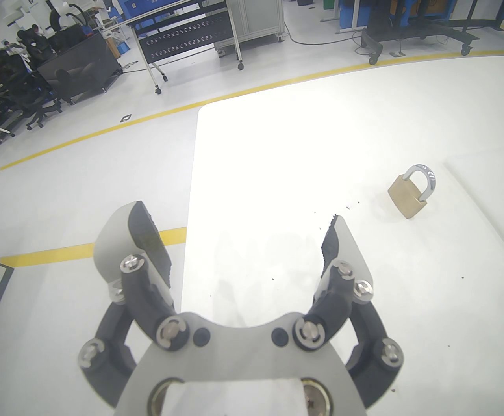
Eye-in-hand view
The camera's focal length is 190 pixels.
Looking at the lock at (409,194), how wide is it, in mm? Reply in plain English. 55 millimetres or so.
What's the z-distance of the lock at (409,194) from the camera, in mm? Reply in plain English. It's 214 millimetres away.
